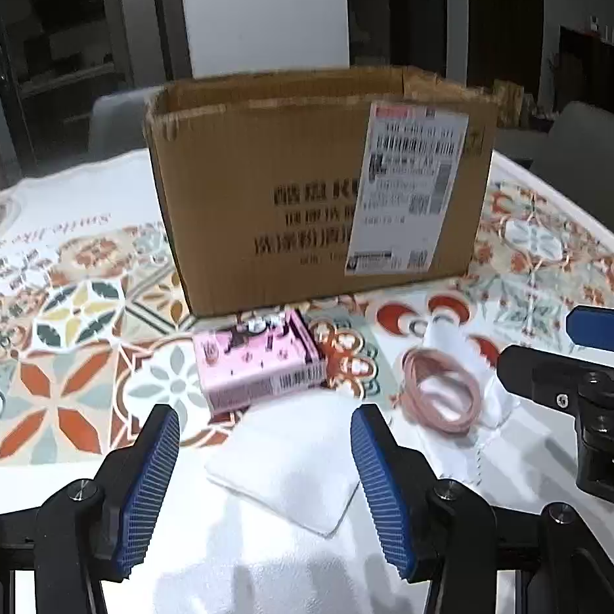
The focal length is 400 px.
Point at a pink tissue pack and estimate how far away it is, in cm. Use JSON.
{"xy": [263, 357], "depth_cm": 22.4}
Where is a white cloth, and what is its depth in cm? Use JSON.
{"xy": [285, 455], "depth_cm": 20.9}
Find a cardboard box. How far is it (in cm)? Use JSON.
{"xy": [260, 167], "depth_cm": 22.5}
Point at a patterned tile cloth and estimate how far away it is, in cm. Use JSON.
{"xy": [44, 354], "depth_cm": 28.2}
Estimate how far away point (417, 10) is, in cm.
230.5
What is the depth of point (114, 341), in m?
0.289
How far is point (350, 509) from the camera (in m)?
0.181
